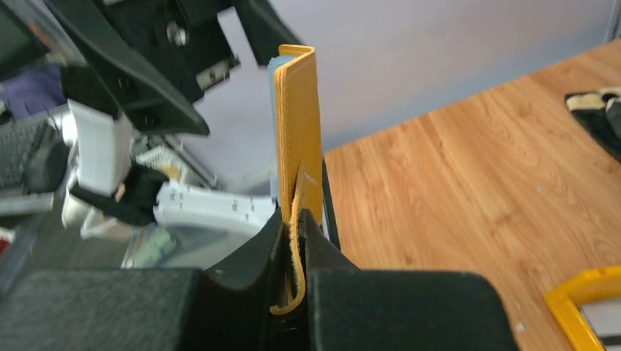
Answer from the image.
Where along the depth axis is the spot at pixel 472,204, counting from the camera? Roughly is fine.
552 mm.

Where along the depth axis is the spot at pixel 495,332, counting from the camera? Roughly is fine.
30 mm.

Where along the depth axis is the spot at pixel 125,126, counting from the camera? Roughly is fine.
388 mm.

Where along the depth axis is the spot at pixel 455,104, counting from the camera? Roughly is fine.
724 mm.

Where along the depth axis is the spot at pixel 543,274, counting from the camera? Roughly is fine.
441 mm.

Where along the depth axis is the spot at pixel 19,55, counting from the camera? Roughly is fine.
497 mm.

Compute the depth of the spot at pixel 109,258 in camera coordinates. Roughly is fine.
2308 mm.

